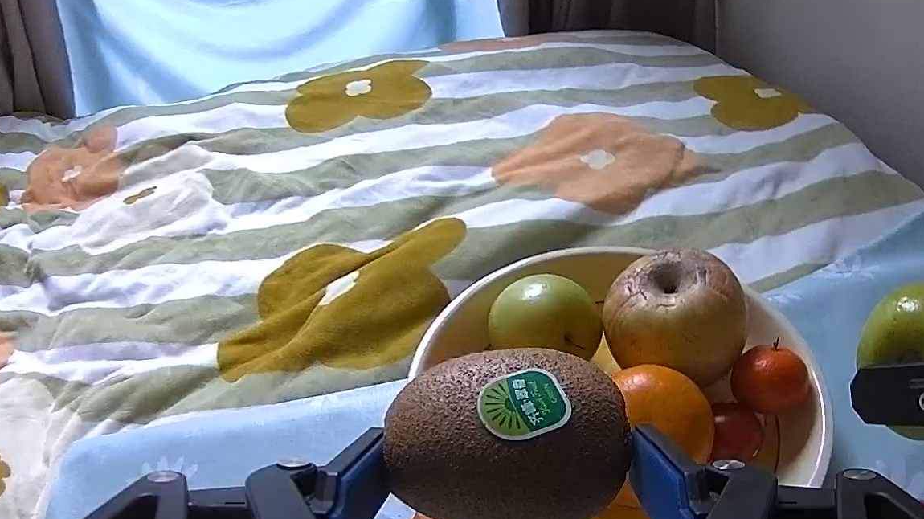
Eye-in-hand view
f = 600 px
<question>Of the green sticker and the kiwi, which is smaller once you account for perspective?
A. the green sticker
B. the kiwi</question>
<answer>A.</answer>
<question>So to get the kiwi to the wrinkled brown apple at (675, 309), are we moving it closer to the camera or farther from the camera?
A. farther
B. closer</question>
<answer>A.</answer>
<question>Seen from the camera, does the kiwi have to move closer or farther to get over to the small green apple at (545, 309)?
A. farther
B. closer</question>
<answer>A.</answer>
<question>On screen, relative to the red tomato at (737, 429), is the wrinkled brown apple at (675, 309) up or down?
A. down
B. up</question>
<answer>B.</answer>
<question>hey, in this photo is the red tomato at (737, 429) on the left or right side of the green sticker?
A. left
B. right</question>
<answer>B.</answer>
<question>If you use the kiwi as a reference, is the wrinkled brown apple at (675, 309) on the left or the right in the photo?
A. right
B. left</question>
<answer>A.</answer>
